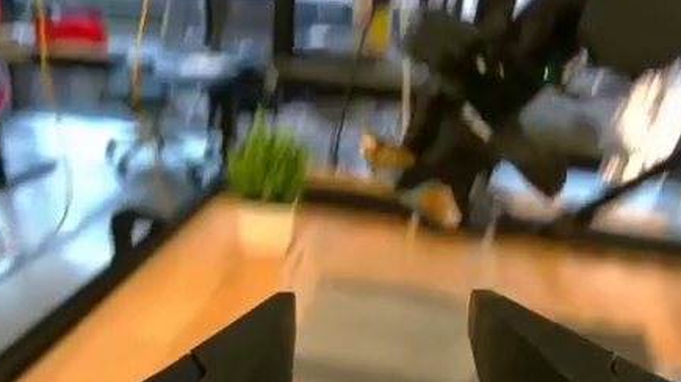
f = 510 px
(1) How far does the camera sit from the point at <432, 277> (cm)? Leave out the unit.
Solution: 62.8
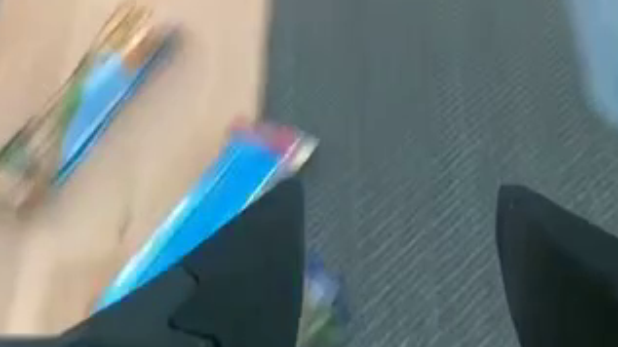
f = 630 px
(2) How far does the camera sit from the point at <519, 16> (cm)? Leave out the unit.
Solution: 36.9
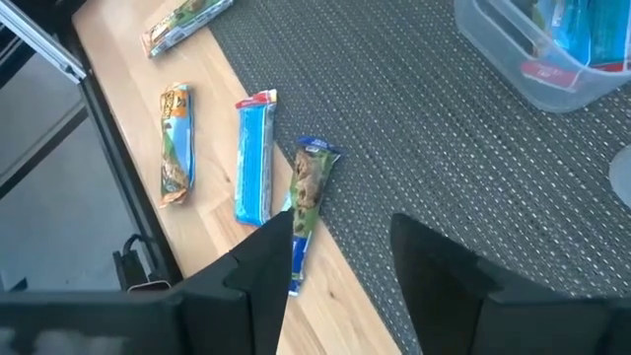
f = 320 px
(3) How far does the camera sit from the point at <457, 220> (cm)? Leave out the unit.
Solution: 23.7
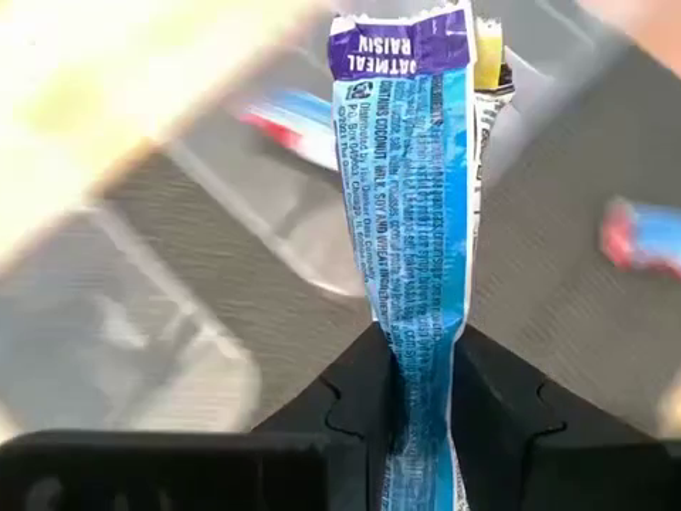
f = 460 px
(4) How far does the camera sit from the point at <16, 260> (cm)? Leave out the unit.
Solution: 29.8
